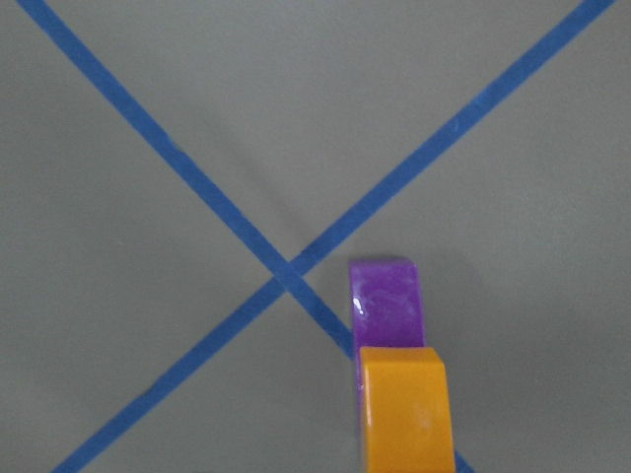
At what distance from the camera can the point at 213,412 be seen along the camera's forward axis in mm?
236

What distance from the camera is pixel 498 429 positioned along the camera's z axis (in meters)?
0.233

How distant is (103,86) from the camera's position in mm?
221

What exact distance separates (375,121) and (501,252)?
0.089 meters

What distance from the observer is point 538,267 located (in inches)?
8.85

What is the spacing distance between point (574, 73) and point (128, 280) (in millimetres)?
239

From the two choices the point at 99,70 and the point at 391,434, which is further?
the point at 99,70

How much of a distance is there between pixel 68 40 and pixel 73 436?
0.659ft

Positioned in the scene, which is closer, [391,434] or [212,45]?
[391,434]

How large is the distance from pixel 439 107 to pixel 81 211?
0.183m

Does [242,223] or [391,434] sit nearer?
[391,434]

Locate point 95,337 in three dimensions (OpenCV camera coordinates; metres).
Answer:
(-0.114, 0.053, 0.234)

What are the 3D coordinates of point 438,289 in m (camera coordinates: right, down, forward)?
(0.061, 0.027, 0.227)

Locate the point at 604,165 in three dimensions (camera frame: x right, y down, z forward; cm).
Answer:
(13.9, -3.4, 21.9)

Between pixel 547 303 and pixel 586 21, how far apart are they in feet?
0.444

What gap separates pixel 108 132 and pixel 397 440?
18.9 centimetres

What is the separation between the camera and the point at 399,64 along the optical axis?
0.217 m

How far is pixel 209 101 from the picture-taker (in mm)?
220

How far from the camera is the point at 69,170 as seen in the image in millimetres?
225

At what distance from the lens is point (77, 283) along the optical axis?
23.1cm

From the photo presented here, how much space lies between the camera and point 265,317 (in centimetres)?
23.1
